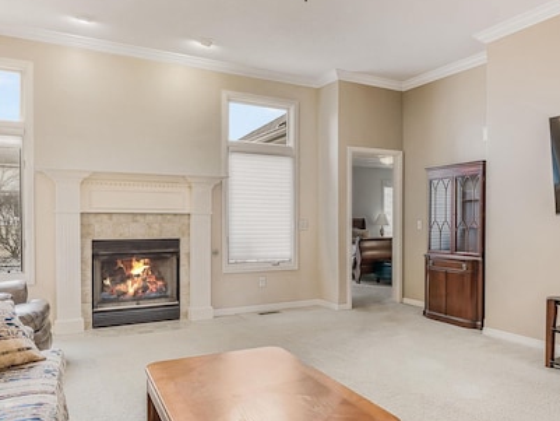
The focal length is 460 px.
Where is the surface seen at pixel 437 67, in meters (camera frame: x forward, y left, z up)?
(5.76, -2.04, 1.84)

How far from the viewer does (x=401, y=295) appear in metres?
6.56

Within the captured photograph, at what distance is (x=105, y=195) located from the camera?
213 inches

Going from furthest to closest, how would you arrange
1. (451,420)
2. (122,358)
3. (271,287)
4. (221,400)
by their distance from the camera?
(271,287) > (122,358) > (451,420) > (221,400)

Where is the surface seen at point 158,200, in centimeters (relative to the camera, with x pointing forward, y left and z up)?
(561, 139, 11)

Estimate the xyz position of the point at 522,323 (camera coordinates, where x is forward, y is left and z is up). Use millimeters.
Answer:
(4235, -2357, -1099)

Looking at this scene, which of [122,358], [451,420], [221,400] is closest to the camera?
[221,400]

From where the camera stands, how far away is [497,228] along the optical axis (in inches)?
177

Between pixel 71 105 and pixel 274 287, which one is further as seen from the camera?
pixel 274 287

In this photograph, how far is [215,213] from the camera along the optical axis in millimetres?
5944

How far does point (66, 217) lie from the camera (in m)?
5.20

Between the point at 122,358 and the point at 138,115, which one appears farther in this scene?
the point at 138,115

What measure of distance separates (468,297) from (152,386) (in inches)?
150

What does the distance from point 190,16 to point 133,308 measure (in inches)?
128

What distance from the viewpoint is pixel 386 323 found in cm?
522

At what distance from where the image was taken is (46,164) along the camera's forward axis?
16.8 ft

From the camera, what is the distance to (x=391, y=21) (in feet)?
14.4

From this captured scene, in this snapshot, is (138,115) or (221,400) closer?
(221,400)

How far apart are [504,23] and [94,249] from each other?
492cm

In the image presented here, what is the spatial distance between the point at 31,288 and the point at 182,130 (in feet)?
7.62

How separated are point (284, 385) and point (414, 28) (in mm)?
3798

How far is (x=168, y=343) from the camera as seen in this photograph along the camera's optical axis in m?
4.64

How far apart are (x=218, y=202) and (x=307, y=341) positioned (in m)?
2.25
